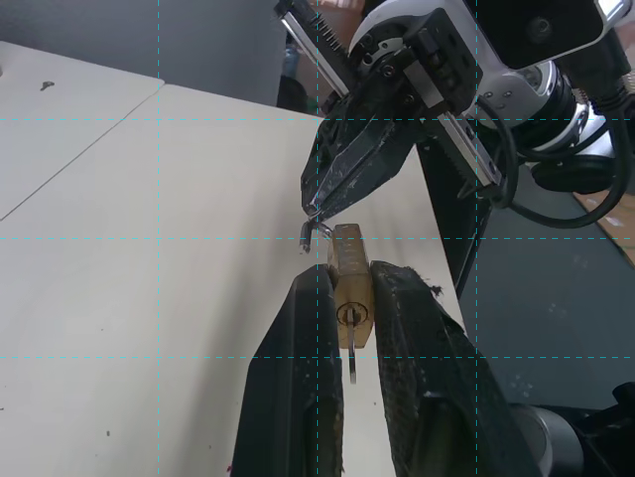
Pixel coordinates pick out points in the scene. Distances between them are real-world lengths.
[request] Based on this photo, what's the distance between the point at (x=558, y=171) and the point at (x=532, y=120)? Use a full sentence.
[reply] The direct distance between the point at (x=558, y=171) and the point at (x=532, y=120) works out to 0.054 m.
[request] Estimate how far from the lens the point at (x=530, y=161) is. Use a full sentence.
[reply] The camera is separated from the point at (x=530, y=161) by 0.294 m.
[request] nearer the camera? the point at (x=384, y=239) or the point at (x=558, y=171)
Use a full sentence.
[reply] Of the two, the point at (x=384, y=239) and the point at (x=558, y=171), the one nearest the camera is the point at (x=558, y=171).
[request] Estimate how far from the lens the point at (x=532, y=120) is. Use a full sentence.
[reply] Measured from the camera, the point at (x=532, y=120) is 0.260 m away.
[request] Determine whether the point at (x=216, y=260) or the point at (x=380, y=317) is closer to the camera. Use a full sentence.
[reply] Out of the point at (x=216, y=260) and the point at (x=380, y=317), closest to the camera is the point at (x=380, y=317).
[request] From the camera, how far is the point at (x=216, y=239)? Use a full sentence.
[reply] In this image, the depth of the point at (x=216, y=239) is roughly 0.336 m.
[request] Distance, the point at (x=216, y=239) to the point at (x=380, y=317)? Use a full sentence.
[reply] The actual distance between the point at (x=216, y=239) and the point at (x=380, y=317) is close to 0.268 m.
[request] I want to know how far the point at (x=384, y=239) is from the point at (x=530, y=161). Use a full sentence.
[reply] The vector from the point at (x=384, y=239) to the point at (x=530, y=161) has a length of 0.144 m.
